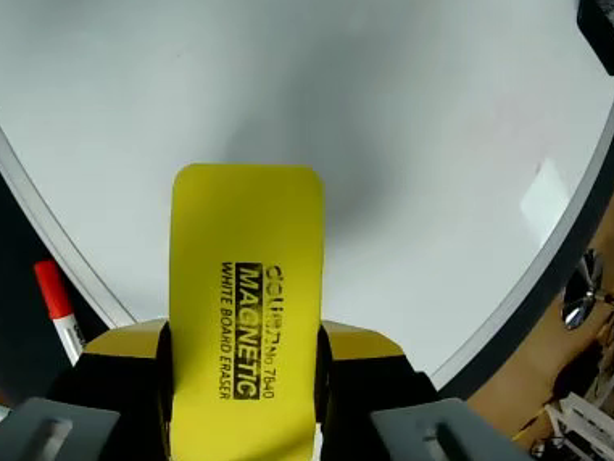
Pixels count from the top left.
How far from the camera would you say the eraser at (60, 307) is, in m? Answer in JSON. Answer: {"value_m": 0.165}
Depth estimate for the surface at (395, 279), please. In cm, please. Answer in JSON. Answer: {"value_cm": 19.6}
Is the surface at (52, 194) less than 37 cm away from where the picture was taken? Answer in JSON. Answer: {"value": true}
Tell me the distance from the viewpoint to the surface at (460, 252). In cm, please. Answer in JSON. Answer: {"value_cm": 20.1}
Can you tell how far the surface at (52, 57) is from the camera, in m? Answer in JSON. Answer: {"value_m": 0.148}
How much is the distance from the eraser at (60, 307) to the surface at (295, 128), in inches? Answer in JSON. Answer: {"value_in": 7.0}
